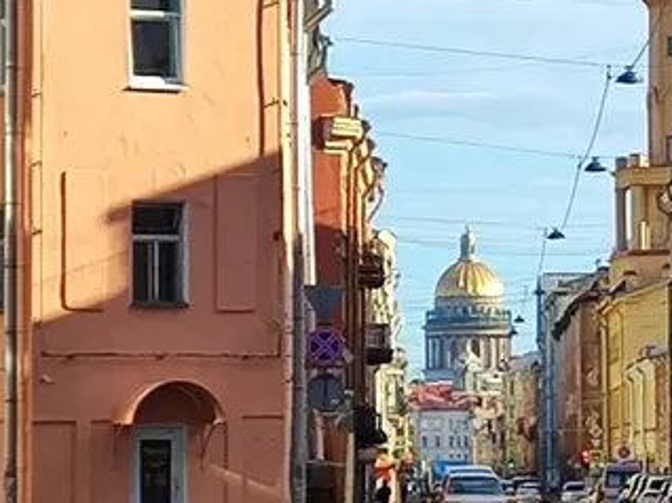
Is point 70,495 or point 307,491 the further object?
point 307,491

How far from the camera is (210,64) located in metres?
43.8

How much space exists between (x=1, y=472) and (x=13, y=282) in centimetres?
318

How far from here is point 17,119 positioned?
43.3m

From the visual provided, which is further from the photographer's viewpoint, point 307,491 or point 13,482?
point 307,491

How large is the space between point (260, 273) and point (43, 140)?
160 inches

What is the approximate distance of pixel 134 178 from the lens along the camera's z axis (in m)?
43.4

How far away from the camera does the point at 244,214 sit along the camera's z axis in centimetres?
4353

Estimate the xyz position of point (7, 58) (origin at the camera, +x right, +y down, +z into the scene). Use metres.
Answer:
(-5.23, -3.08, 43.25)

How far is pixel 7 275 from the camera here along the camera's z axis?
43204mm

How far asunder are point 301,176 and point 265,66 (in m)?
4.74

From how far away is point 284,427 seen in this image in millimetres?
43637

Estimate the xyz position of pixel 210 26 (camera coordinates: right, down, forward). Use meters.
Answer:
(-2.03, -3.64, 43.76)

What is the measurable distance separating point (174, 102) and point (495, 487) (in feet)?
62.2

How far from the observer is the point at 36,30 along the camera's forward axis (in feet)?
141

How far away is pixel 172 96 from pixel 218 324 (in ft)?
12.3

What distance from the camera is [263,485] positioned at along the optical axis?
43.4 m

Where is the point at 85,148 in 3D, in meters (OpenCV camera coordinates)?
(-3.99, -1.63, 43.22)

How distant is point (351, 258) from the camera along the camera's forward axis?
78.1 metres

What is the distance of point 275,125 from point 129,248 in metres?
3.11
